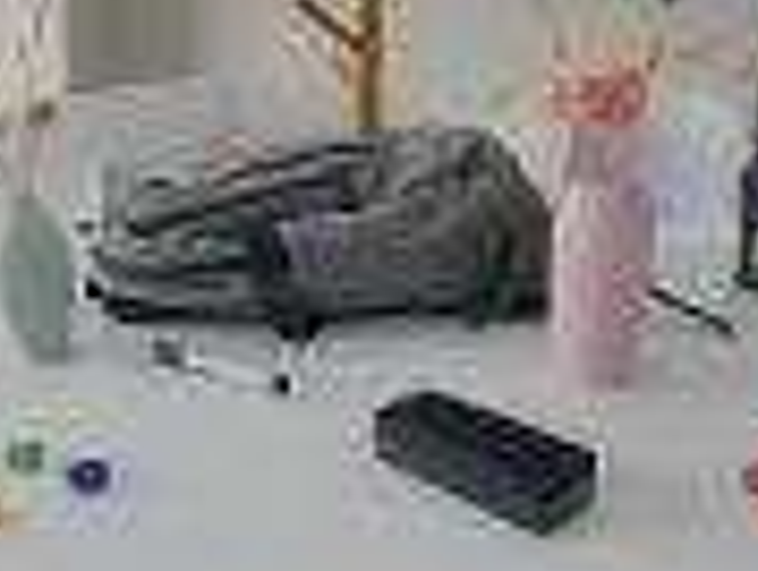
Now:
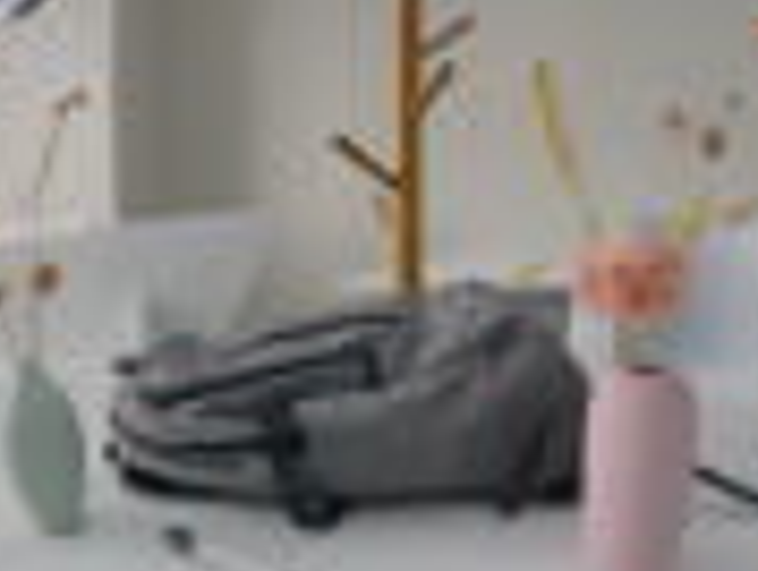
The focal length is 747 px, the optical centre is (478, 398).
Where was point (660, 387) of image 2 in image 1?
[621, 197]
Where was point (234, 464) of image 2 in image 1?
[218, 284]
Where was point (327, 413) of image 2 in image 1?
[308, 232]
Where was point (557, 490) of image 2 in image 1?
[521, 304]
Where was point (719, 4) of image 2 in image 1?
out of view
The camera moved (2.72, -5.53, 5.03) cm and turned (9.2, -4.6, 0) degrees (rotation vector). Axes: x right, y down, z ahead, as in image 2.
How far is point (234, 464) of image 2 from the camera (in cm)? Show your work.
Same point in image 1: (218, 284)
Lens distortion: too large to triangulate
Estimated depth ≈ 61.9 cm
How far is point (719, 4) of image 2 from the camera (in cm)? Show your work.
Same point in image 1: out of view, so can't triangulate
Estimated depth ≈ 233.9 cm
